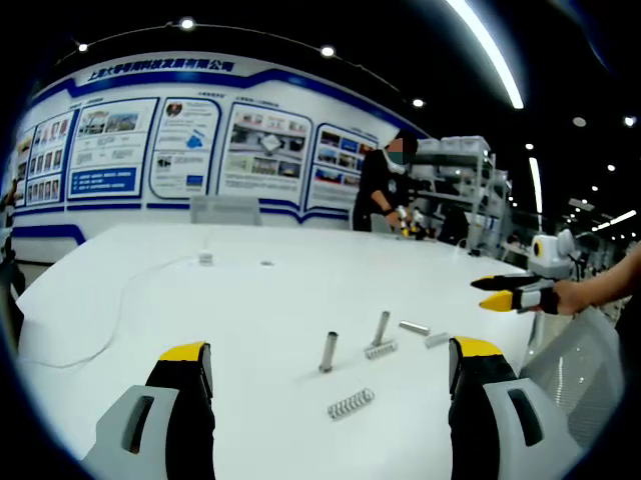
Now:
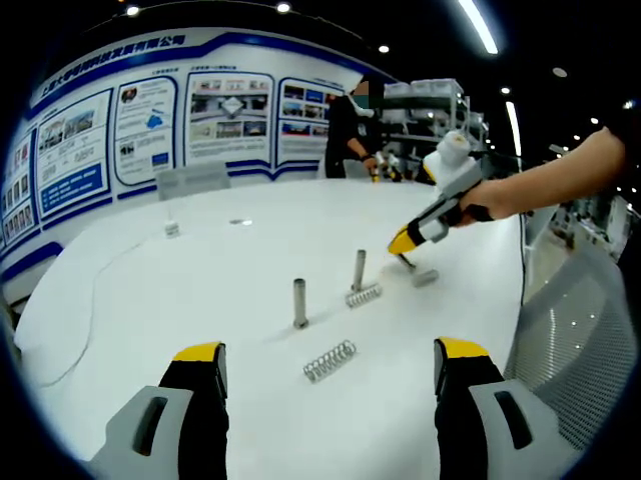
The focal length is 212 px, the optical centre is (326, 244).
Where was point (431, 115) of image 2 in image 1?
[458, 173]
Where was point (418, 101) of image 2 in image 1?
[447, 158]
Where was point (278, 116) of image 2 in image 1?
[313, 161]
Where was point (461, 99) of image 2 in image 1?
[487, 157]
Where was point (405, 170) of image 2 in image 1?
[428, 227]
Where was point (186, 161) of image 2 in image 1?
[220, 189]
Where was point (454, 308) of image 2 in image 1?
hidden
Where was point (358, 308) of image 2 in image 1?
[375, 360]
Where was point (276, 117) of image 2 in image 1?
[311, 161]
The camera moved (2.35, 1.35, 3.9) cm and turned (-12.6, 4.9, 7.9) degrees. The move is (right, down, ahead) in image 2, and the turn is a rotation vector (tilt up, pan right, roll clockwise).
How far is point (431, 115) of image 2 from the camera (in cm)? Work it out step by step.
Same point in image 1: (458, 173)
Lens distortion: too large to triangulate
Depth by eye ≈ 268.7 cm
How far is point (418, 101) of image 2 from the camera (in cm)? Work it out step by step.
Same point in image 1: (447, 158)
Lens distortion: too large to triangulate
Depth by eye ≈ 203.3 cm
